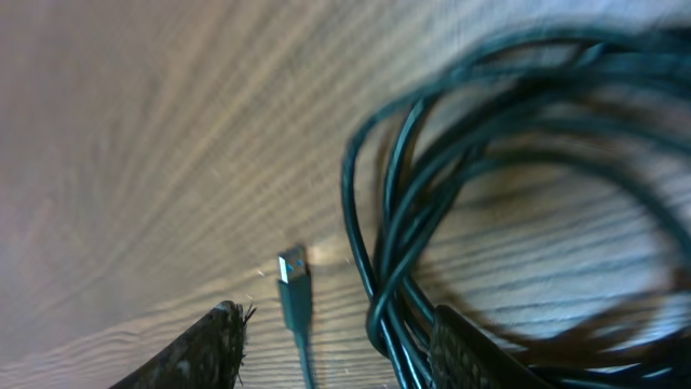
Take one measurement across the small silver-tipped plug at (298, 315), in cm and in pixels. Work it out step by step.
Actual size ≈ 1.3 cm
Opposite edges: (284, 316), (311, 315)
Size in the image = √((311 - 284)² + (316 - 315)²) = 27 px
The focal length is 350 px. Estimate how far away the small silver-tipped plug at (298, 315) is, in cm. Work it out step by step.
Depth = focal length · actual size / size in the image = 350 · 1.3 / 27 = 16.9 cm
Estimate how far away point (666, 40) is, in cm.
9.5
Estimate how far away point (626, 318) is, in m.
0.113
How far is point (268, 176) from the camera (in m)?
0.173
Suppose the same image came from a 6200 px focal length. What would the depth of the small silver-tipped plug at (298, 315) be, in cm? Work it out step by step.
Depth = focal length · actual size / size in the image = 6200 · 1.3 / 27 = 298.5 cm
